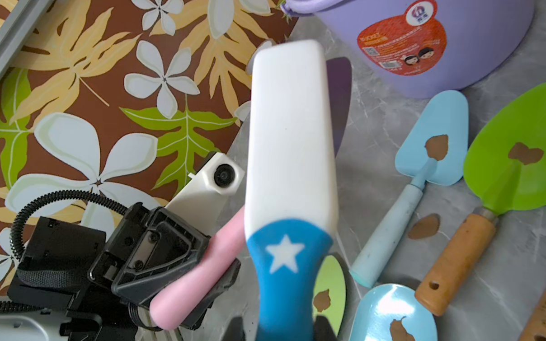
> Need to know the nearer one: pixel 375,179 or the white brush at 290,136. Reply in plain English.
Between pixel 375,179 and the white brush at 290,136, the one more in the foreground is the white brush at 290,136.
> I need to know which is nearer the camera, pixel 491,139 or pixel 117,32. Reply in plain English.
Between pixel 491,139 and pixel 117,32, the one that comes first in depth is pixel 491,139.
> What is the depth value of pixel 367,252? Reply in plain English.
Judging by eye, pixel 367,252 is 29.0cm from the camera.
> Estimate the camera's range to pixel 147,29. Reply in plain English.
Relative to the camera, pixel 147,29 sits at a depth of 58.9cm.
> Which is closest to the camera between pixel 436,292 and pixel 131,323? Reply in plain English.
When pixel 436,292 and pixel 131,323 are compared by distance to the camera, the closer is pixel 436,292.
